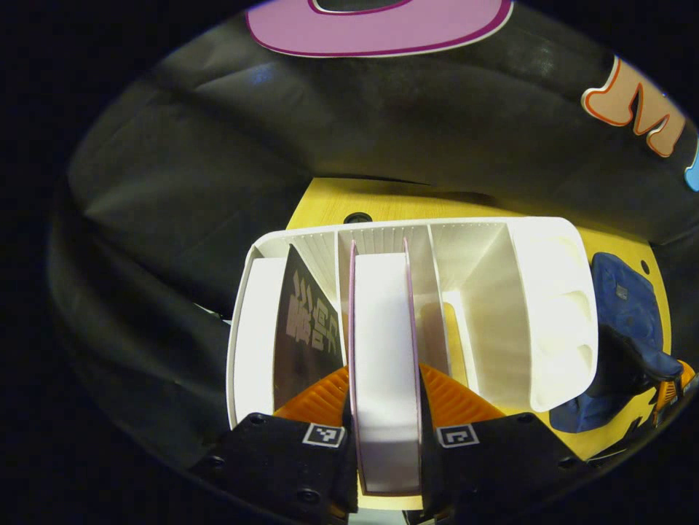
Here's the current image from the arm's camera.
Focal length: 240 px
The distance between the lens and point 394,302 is 12.8 cm.
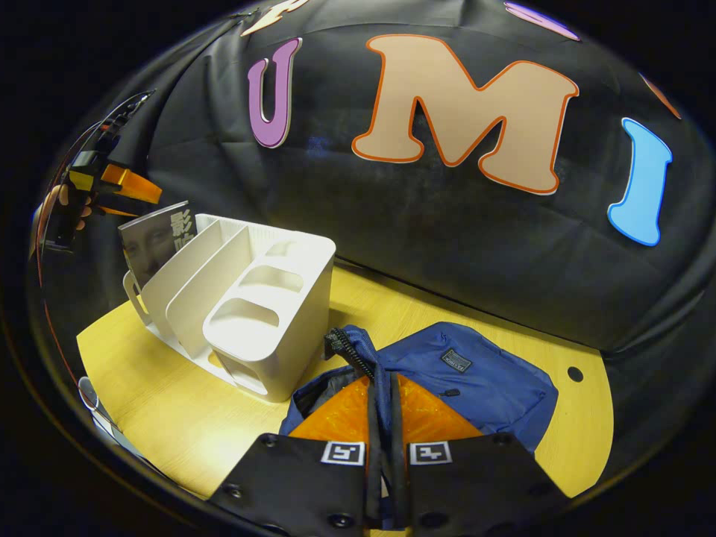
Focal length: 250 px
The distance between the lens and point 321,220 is 58.0 cm.
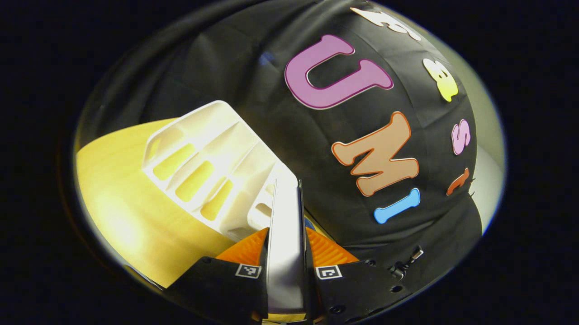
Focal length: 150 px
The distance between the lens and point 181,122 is 27.3 cm.
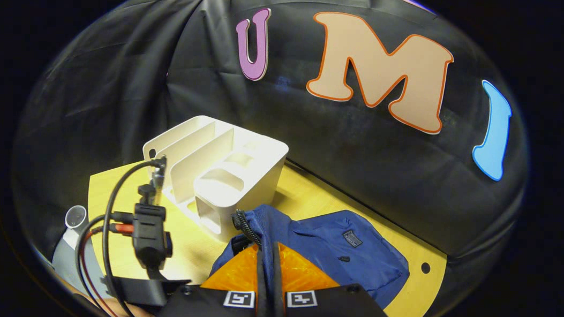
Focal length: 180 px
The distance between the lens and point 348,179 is 53.0 cm.
